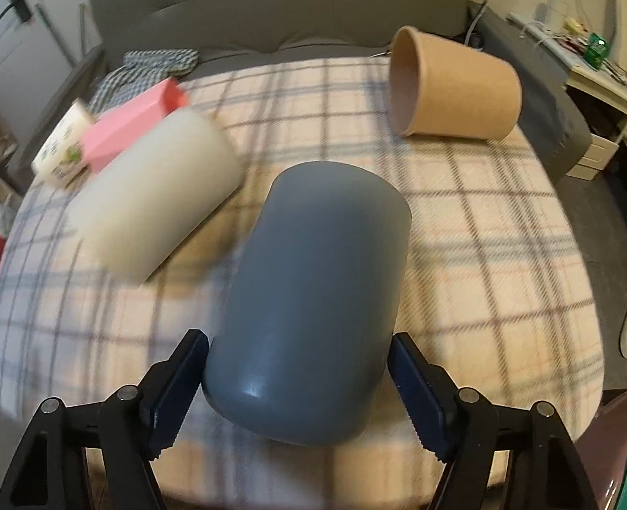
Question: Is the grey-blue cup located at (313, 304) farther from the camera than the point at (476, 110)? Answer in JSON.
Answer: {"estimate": false}

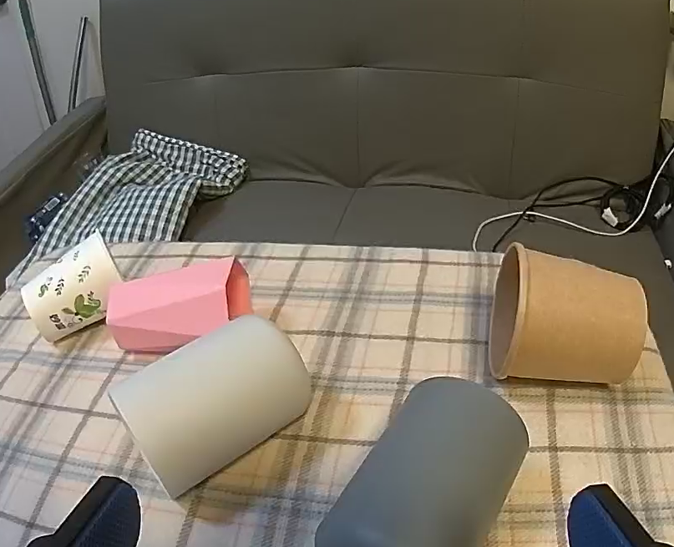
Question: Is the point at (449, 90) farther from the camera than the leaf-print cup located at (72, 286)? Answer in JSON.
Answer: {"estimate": true}

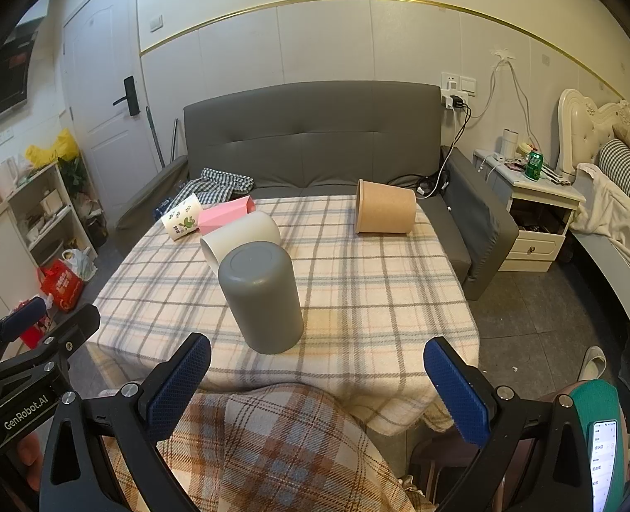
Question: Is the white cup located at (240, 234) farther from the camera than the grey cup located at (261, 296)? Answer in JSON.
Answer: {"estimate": true}

